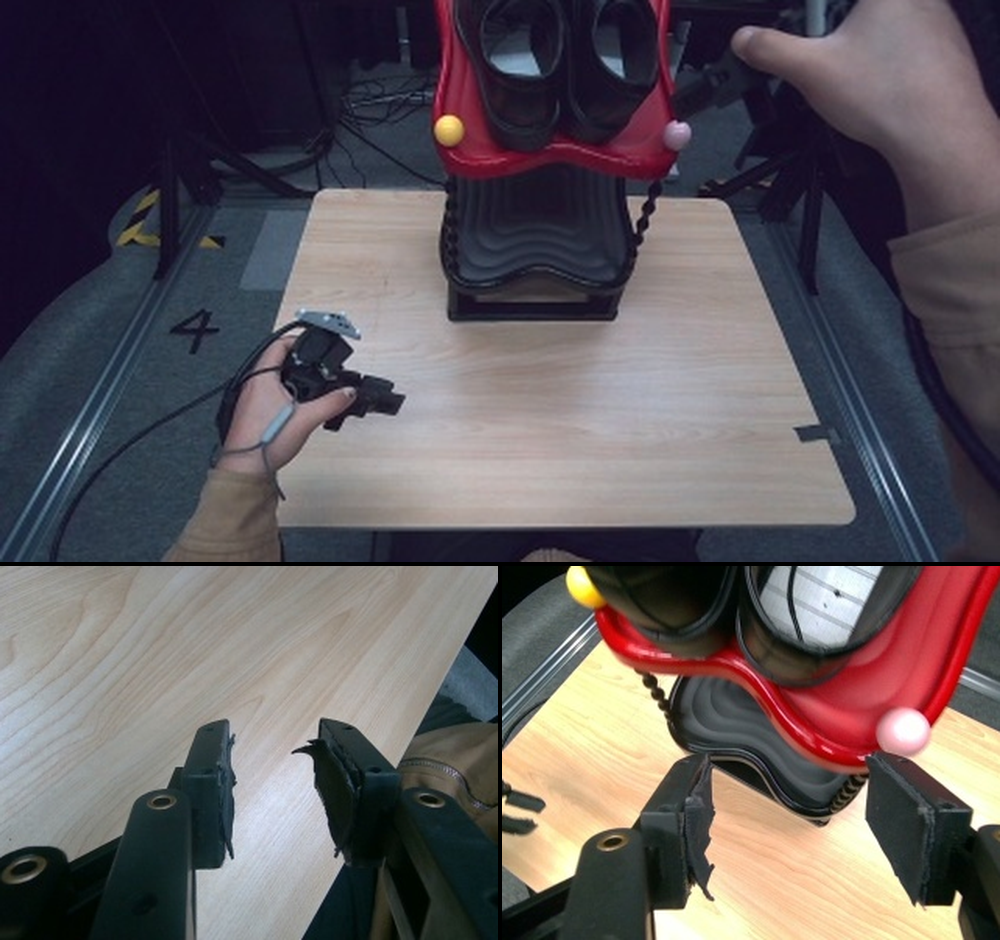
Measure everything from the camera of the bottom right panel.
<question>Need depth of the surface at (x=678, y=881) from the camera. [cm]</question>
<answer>7.0 centimeters.</answer>
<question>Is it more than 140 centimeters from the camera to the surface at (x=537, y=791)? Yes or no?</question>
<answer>No.</answer>
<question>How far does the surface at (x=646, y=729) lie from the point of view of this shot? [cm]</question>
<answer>58.9 centimeters.</answer>
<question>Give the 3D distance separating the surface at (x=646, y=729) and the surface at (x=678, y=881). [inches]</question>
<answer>21.6 inches.</answer>
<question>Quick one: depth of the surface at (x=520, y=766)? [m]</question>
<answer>0.579 meters.</answer>
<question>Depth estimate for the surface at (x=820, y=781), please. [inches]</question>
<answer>17.2 inches.</answer>
